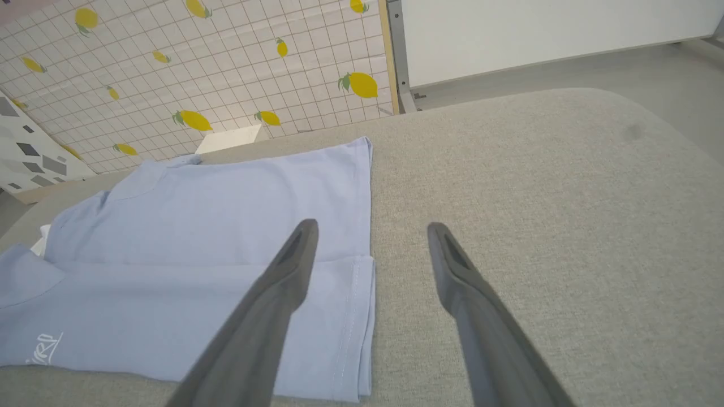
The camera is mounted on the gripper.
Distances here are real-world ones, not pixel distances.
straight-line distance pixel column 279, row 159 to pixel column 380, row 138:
13.9 cm
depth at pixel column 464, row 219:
26.0 cm
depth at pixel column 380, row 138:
37.4 cm
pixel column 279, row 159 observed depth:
37.4 cm
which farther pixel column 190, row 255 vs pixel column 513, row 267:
pixel column 190, row 255
